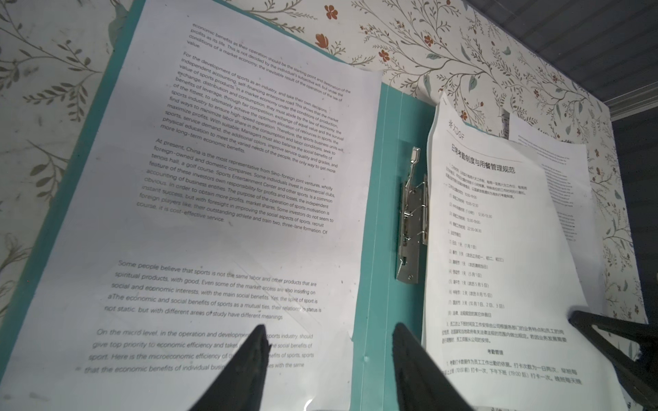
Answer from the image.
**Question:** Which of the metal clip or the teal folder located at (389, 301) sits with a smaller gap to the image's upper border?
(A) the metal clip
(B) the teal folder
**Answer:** A

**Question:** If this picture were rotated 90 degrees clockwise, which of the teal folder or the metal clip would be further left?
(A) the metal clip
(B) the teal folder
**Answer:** B

